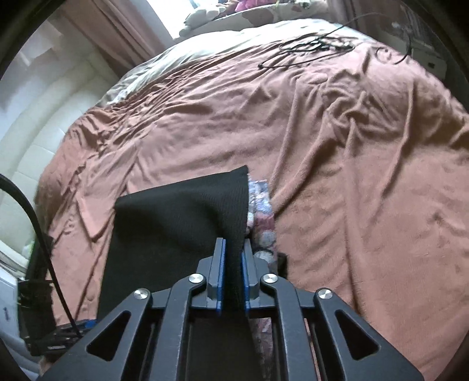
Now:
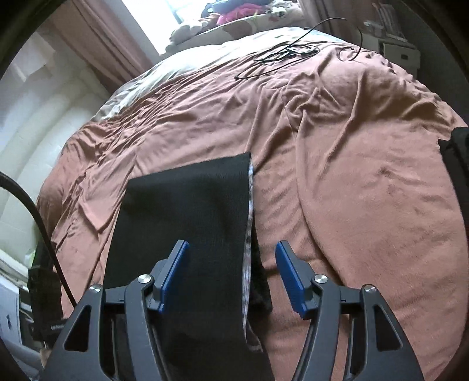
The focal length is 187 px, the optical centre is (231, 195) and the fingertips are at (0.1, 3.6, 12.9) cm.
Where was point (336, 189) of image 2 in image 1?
[390, 237]
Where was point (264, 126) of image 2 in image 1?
[302, 132]
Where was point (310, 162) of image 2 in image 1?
[362, 195]
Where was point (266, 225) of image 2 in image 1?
[303, 280]
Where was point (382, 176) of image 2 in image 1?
[435, 224]
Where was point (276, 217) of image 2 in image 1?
[317, 271]
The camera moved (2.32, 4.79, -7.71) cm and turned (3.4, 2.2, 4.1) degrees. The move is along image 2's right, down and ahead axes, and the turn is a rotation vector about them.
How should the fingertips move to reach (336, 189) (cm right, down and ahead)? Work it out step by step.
Same point in image 1: (390, 237)
Lens distortion: too large to triangulate
Estimated depth ≈ 21.7 cm
Right of the camera ≈ 13.8 cm
Down from the camera ≈ -0.9 cm
Offset = (right, down, depth) - fingertips = (13.8, -0.9, 21.7) - (0.1, 3.6, 12.9) = (13.7, -4.5, 8.8) cm
Between the fingers? no
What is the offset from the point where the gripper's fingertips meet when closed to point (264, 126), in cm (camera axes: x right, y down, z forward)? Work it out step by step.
Same point in image 1: (302, 132)
Lens distortion: too large to triangulate
Estimated depth ≈ 32.4 cm
Right of the camera ≈ 6.0 cm
Down from the camera ≈ -12.7 cm
Offset = (right, down, depth) - fingertips = (6.0, -12.7, 32.4) - (0.1, 3.6, 12.9) = (5.9, -16.3, 19.5) cm
Between the fingers? no
